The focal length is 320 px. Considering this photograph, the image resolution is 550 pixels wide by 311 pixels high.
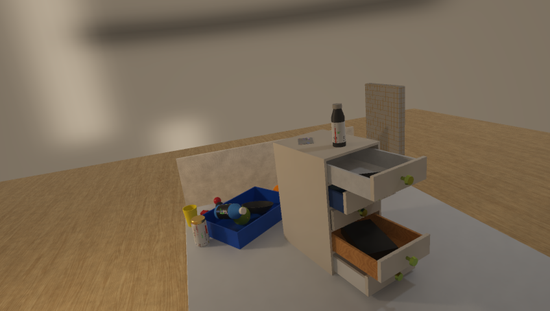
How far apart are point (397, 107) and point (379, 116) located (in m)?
0.23

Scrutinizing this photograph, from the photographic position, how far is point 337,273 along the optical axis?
1065 mm

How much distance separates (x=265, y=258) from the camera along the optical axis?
1202 millimetres

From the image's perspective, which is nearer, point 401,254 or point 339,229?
point 401,254

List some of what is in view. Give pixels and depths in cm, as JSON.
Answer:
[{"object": "cup", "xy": [190, 213], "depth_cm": 147.6}, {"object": "box", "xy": [368, 238], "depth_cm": 102.9}, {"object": "bottle", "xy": [338, 126], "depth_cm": 102.4}]

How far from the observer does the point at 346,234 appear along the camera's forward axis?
3.540 ft

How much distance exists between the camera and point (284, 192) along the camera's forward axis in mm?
1219

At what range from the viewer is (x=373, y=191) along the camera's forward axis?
821 mm

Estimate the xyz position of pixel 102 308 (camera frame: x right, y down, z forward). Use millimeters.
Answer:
(-1120, 994, 2081)

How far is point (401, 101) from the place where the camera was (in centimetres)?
213.3

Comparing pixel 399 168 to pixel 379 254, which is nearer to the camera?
pixel 399 168

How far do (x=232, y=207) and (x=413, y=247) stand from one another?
72.0 cm

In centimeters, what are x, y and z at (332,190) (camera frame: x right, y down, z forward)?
(17.5, 10.8, 97.8)

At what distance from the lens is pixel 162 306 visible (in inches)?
80.14

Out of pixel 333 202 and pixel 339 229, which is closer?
pixel 333 202

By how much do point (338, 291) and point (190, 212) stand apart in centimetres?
77.2

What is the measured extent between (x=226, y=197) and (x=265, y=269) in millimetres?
949

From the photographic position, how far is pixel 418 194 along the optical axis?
155.5 cm
